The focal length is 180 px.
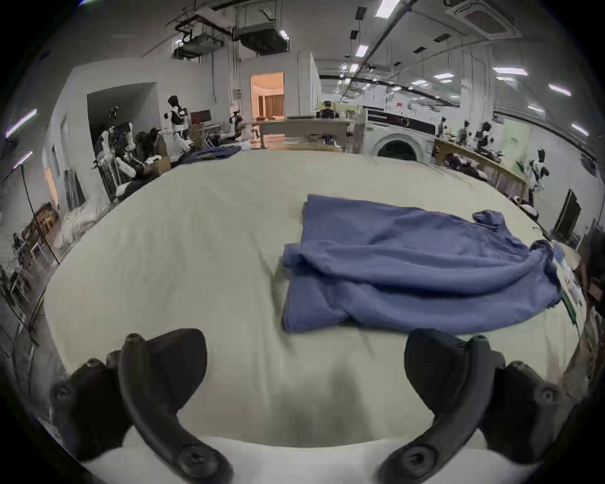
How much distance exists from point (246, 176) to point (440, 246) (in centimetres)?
51.5

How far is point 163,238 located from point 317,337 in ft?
1.03

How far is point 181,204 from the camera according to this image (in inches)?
14.63

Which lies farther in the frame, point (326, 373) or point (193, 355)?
point (326, 373)

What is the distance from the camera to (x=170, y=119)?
209.0 centimetres

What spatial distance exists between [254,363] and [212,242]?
197mm

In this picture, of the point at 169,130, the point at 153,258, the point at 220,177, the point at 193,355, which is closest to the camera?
the point at 193,355

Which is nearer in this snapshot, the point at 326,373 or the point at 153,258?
the point at 326,373

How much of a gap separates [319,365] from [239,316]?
3.72 inches

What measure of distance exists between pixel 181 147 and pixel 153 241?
3.55 metres

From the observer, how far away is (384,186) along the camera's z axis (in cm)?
46.6

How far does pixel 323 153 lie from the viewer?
793 millimetres

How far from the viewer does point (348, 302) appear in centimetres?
17.2

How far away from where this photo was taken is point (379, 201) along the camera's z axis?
382 millimetres

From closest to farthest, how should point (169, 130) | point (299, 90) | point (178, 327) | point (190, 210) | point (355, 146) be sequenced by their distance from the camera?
point (178, 327) < point (190, 210) < point (355, 146) < point (169, 130) < point (299, 90)

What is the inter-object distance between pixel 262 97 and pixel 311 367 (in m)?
6.68

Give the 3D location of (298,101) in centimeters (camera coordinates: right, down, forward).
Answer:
(-14.7, -448.0, 457.7)

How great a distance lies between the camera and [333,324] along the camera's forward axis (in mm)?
164

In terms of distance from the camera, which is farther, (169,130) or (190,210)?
(169,130)

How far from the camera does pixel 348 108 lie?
544.0cm

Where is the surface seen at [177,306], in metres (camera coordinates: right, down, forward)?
(-0.150, 0.077, 0.172)

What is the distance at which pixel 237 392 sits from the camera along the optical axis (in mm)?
112

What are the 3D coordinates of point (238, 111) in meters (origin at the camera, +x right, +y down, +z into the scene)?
(-1.290, -2.626, 2.817)
